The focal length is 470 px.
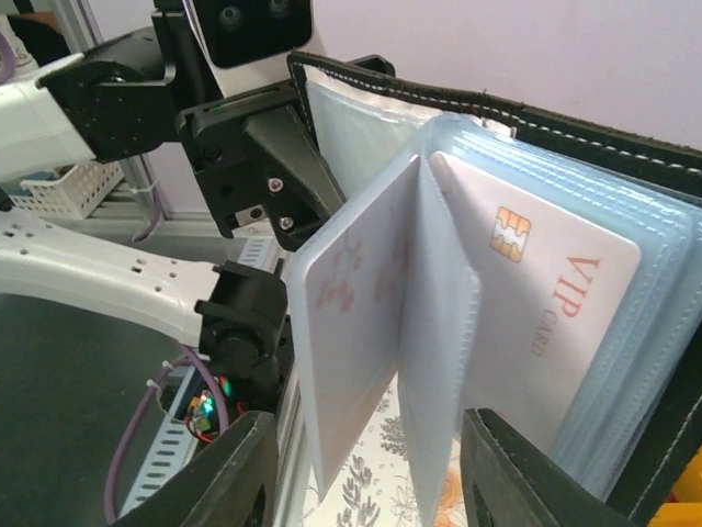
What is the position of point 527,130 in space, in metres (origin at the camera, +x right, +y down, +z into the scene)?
(0.037, -0.028, 0.099)

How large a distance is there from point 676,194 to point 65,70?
30.3 centimetres

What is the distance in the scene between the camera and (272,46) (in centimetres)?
18.4

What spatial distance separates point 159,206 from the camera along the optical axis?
75.5 cm

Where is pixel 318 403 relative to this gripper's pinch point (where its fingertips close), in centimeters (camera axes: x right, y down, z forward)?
(-1.2, -0.5, 0.6)

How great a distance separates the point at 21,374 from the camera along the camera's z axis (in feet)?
1.795

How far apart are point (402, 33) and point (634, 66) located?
27.1 cm

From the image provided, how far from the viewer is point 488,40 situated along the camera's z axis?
535 mm

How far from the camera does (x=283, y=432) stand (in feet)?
1.540

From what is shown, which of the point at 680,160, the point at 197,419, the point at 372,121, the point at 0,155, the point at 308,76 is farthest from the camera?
the point at 197,419

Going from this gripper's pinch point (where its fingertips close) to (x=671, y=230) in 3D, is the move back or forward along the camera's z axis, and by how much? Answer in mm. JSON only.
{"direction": "back", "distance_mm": 18}

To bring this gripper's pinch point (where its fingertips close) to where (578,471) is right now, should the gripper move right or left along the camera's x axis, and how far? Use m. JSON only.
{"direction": "right", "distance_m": 0.047}

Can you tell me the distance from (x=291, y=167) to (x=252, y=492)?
0.399ft

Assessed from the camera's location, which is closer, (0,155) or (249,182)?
(249,182)

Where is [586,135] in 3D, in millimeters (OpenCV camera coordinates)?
(46, -25, 91)

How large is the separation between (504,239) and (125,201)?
0.831 meters

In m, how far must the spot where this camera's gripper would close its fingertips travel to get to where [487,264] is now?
0.045

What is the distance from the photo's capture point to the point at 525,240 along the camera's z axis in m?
0.098

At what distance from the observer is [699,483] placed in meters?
0.360

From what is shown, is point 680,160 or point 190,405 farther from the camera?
point 190,405

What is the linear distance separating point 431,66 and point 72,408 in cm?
55.9

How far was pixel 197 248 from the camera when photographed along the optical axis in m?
0.707

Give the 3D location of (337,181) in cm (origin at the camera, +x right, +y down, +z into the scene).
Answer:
(-0.5, -3.0, 17.2)

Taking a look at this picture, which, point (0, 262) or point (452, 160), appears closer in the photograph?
point (452, 160)

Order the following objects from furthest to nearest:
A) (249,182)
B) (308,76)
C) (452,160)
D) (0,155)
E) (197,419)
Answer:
(197,419), (0,155), (249,182), (308,76), (452,160)

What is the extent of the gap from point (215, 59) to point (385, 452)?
0.383 metres

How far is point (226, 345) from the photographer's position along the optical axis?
0.402 metres
